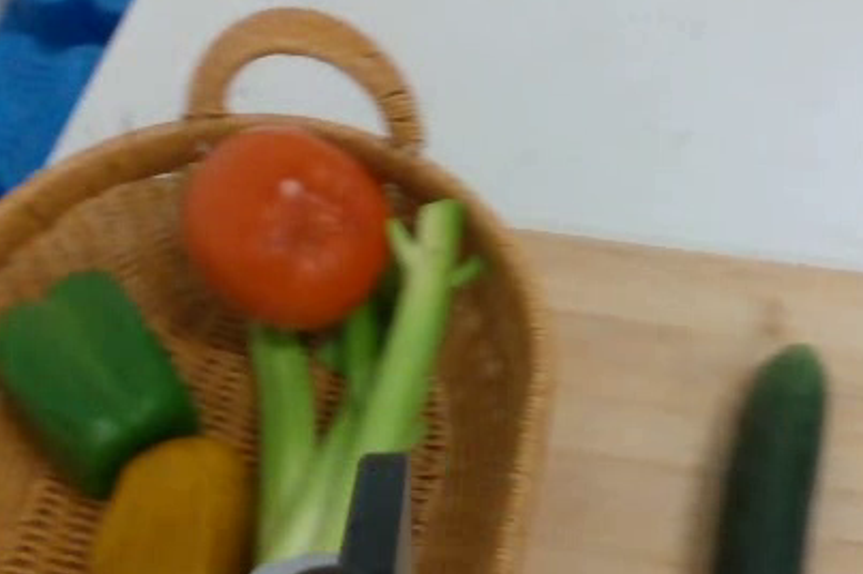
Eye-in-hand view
Question: A lid slides in horizontally and hides the dark green cucumber only after hiding the tomato at (288, 217). From which side of the image does it enter: right or left?
Answer: left

Question: From the camera's view, is the claim 'the tomato at (288, 217) is not right of the dark green cucumber' mistaken?
Answer: no

